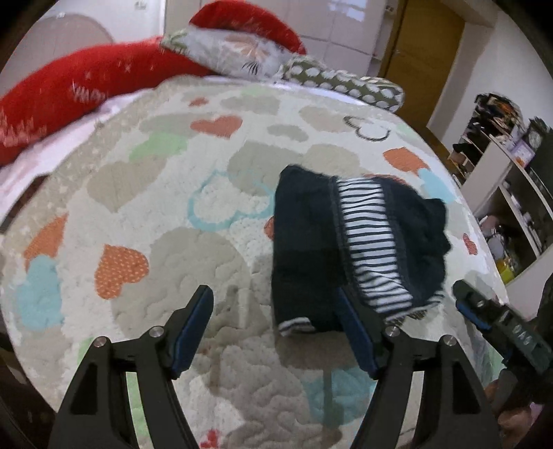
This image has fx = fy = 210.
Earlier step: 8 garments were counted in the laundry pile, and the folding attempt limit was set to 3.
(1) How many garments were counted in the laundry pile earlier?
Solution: 8 garments.
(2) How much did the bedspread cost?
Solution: Can't tell from the photo.
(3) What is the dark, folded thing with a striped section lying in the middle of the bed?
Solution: It looks like a folded garment, probably a pair of pants.
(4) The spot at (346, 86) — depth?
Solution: 54.4 cm
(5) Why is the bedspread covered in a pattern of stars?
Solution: It has hearts, not stars.
